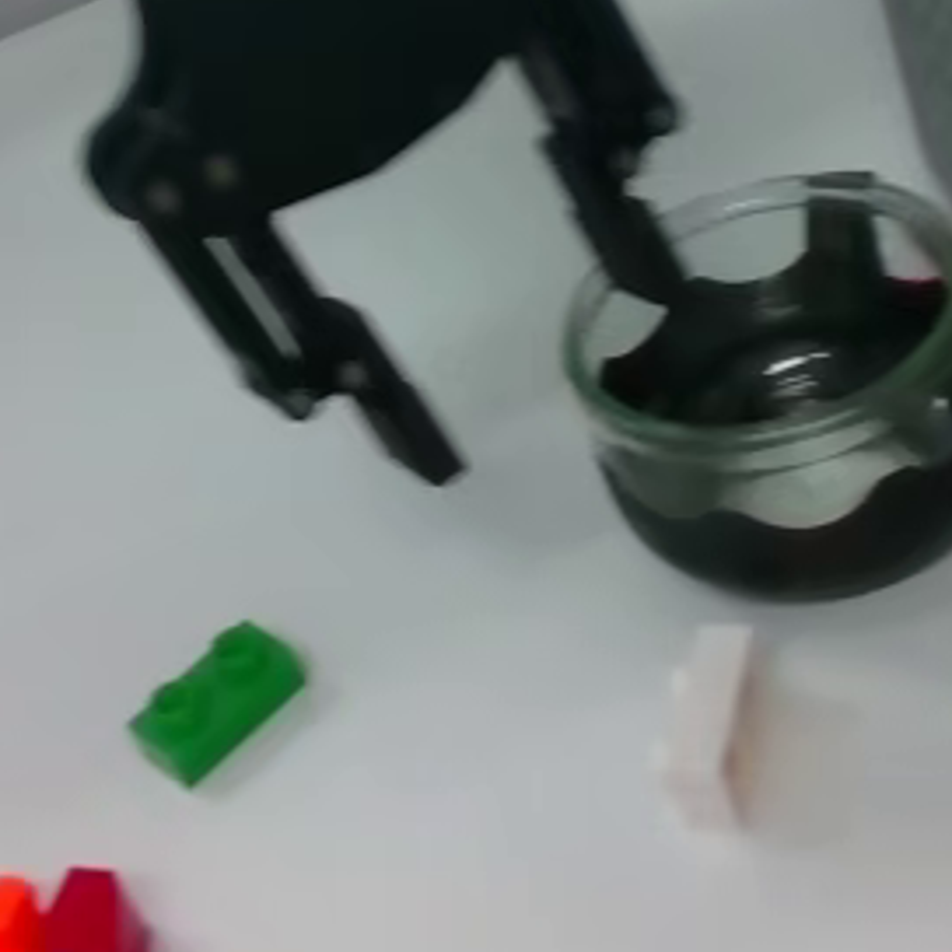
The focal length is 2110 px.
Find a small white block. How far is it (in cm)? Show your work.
Location: (708, 684)
Opposite edges: (693, 825), (710, 627)
Size in pixels = √((710 − 693)² + (825 − 627)²) = 199 px
True size ≈ 3.3 cm
Depth = focal length × true size ÷ size in pixels = 2110 × 3.3 ÷ 199 = 35.0 cm
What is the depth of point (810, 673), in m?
0.37
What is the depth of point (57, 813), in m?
0.40
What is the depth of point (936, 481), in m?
0.36
